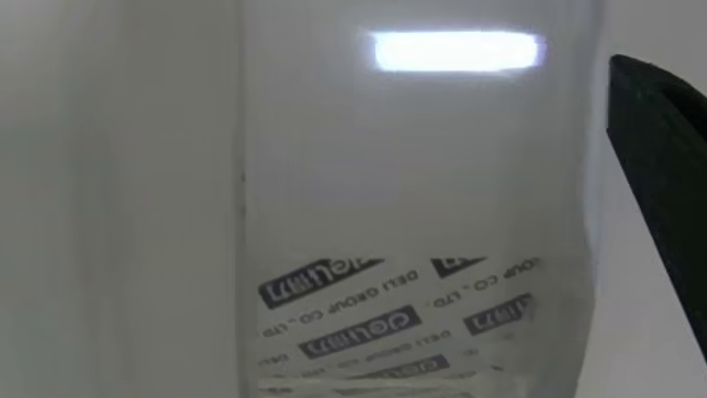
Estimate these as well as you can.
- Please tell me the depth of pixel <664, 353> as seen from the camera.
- roughly 242 millimetres
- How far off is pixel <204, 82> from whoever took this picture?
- roughly 188 millimetres
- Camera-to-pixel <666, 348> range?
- roughly 241 millimetres
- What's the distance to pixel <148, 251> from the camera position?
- roughly 207 millimetres
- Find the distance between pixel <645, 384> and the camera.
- roughly 246 millimetres
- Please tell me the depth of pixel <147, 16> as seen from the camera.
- roughly 179 millimetres
